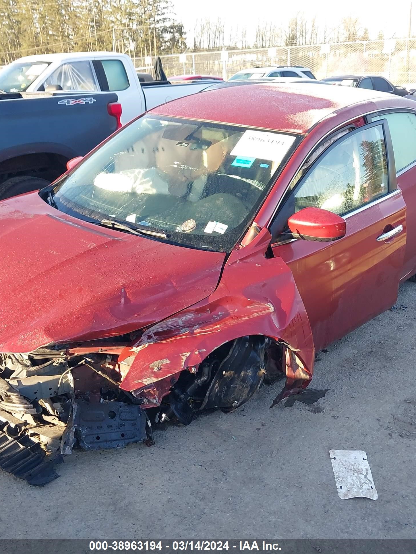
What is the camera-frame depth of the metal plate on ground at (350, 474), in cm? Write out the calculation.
Edges: (330, 449), (376, 499)
Real size parallel to the image plane ≈ 34.6 cm
Size in the image = sqrt((376 - 330)^2 + (499 - 449)^2) = 68 px
Focal length ≈ 570 px
Distance from the camera = focal length * real size / size in the image = 570 * 34.6 / 68 = 290.0 cm
